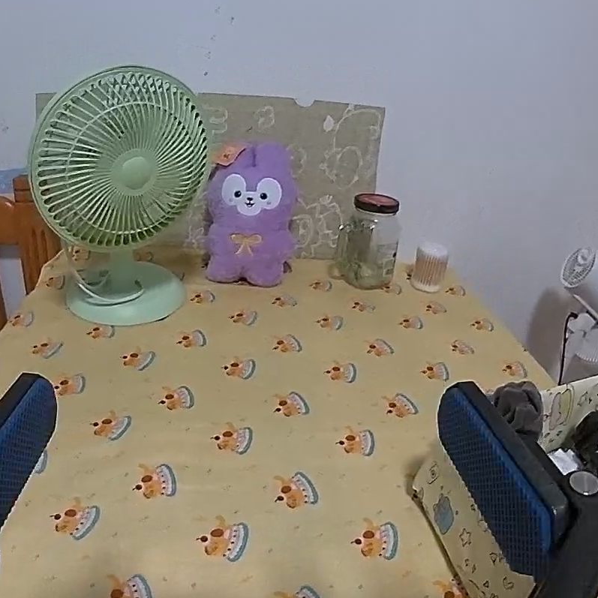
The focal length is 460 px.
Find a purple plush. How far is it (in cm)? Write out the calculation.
Location: (249, 193)
Edges: (250, 283), (252, 144)
Span in pixels = √((252 - 250)² + (283 - 144)²) = 139 px
Actual span ≈ 21.9 cm
Distance = focal length × actual span / span in pixels = 460 × 21.9 / 139 = 72.5 cm
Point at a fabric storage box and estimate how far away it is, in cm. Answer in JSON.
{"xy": [495, 590], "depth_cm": 20.2}
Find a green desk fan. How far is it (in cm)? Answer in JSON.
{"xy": [120, 150], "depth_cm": 46.2}
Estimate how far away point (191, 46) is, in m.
0.69
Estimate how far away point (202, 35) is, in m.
0.68
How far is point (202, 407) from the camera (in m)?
0.44
